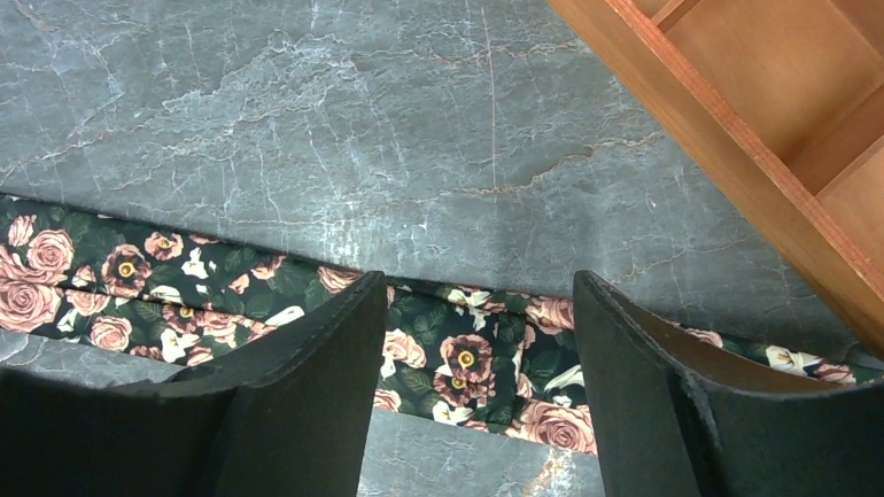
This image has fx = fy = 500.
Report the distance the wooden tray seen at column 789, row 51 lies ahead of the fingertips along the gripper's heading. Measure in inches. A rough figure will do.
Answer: ~4 in
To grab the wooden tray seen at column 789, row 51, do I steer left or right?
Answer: right
